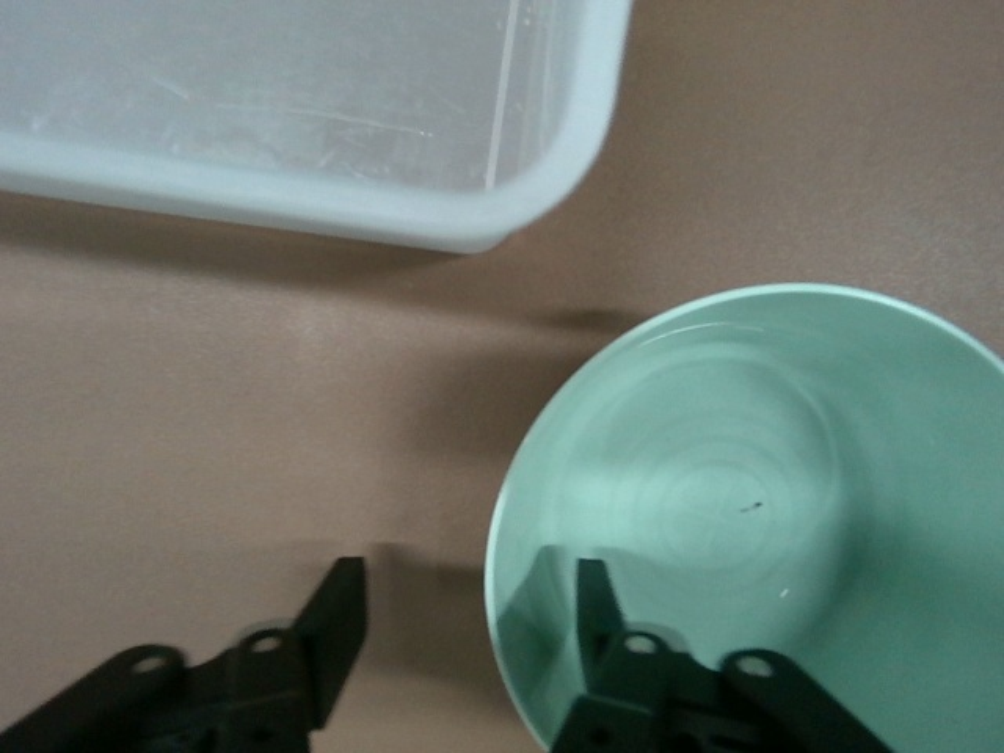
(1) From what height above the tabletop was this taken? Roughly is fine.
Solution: The camera is at 16 cm.
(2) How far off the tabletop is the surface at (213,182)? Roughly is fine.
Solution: It's 7 cm up.
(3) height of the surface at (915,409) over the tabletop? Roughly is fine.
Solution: Its height is 2 cm.
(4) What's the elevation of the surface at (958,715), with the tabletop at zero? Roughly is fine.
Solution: Its height is 3 cm.
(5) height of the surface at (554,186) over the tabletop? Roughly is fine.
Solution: It's 9 cm up.
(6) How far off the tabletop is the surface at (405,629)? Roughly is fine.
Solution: Its height is 0 cm.
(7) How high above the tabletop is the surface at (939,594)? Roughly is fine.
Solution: Its height is 2 cm.
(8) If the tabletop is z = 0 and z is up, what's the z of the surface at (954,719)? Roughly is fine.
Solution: It's 3 cm up.
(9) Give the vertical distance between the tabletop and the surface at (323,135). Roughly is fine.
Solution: Its height is 0 cm.
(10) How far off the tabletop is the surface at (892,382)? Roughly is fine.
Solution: It's 2 cm up.
